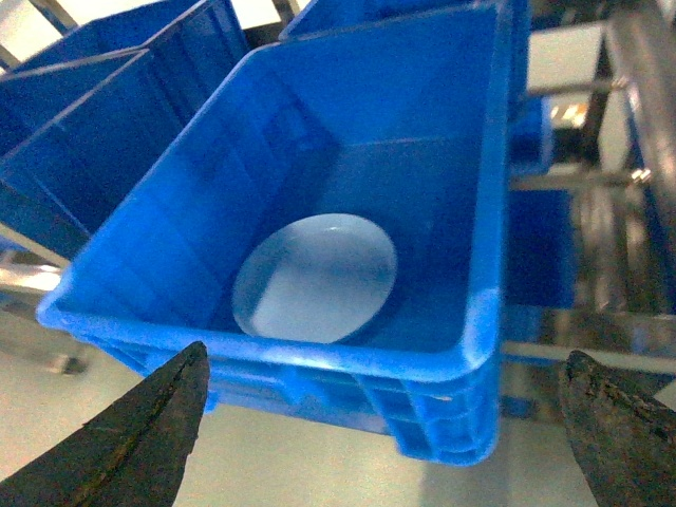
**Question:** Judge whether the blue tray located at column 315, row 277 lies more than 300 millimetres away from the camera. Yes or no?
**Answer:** Yes

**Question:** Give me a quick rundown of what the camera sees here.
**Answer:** A blue open-top bin sits in the middle with a round, pale, translucent item lying inside. More blue bins and some metal rails or framework are around it, with a plain floor below. Dark gripper fingers poke in at the lower left and lower right.

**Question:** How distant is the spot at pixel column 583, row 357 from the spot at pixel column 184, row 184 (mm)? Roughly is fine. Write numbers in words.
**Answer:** Four hundred thirty-three millimetres

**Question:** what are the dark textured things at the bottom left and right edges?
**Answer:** They look like the fingers of the gripper.

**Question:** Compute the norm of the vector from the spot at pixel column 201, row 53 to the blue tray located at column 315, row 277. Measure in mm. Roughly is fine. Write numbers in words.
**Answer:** Six hundred sixty-six millimetres

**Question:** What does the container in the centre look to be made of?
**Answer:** It looks like molded plastic.

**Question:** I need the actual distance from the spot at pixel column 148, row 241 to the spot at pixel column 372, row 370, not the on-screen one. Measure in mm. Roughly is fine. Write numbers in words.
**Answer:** Two hundred ninety-two millimetres

